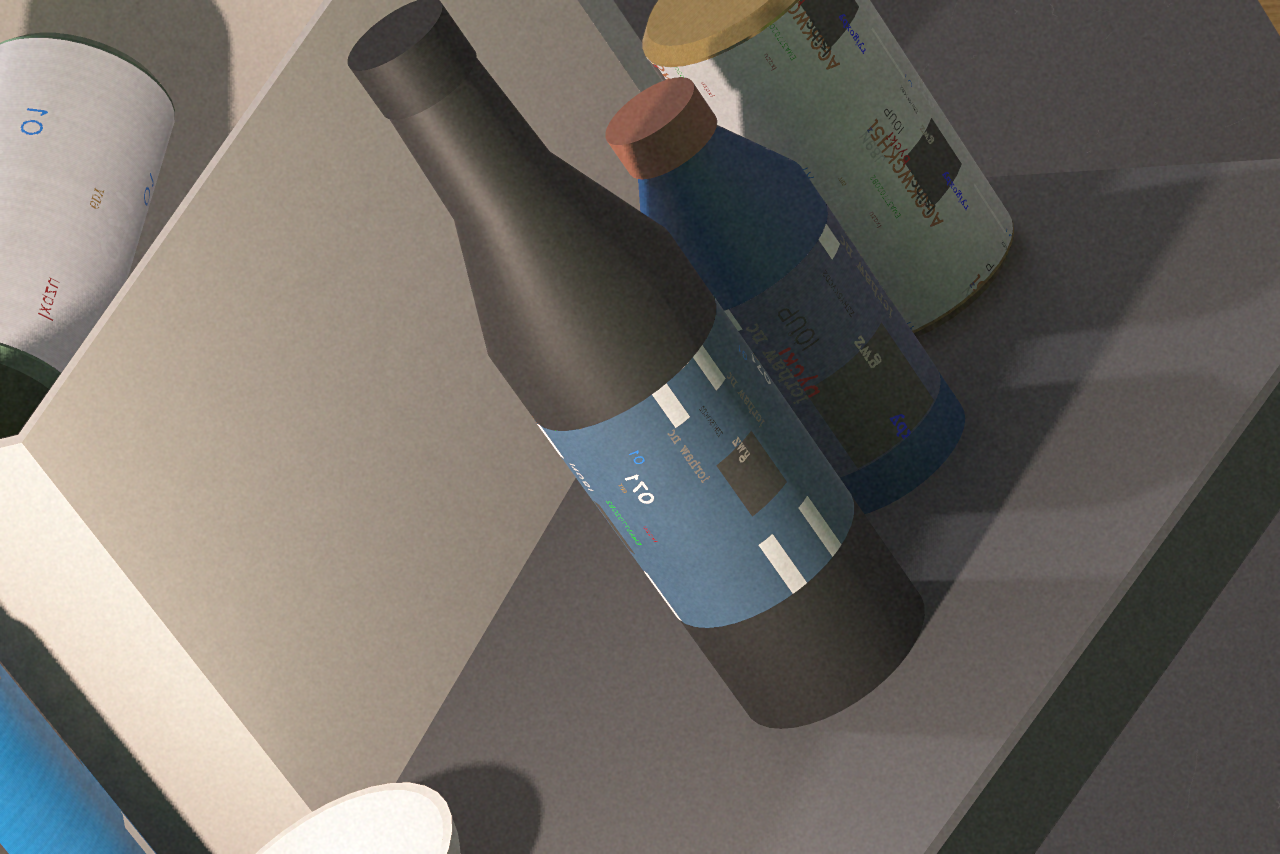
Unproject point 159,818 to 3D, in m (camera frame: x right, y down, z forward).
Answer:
(-0.145, 0.118, 1.527)

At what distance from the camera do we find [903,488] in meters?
1.487

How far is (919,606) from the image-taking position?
142.9cm

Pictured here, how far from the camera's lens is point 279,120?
1532 millimetres

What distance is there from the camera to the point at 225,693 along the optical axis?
4.833 ft

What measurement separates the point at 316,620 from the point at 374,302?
0.107 m

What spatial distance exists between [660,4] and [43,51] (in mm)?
216

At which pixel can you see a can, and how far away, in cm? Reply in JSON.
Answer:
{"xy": [848, 136], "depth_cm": 152.0}

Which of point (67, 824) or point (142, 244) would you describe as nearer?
point (67, 824)

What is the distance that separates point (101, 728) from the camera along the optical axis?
150.7cm

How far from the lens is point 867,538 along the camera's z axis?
4.640ft

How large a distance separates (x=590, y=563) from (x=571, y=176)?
23.1 cm

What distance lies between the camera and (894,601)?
141.7 centimetres

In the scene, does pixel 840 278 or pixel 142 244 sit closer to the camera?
pixel 840 278

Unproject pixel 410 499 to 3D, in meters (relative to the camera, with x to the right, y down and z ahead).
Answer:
(-0.070, 0.022, 1.549)

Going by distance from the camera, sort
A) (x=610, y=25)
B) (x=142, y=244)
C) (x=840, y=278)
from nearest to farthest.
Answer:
1. (x=840, y=278)
2. (x=142, y=244)
3. (x=610, y=25)

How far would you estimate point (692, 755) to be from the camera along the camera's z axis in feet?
4.726

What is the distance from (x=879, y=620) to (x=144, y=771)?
243 millimetres
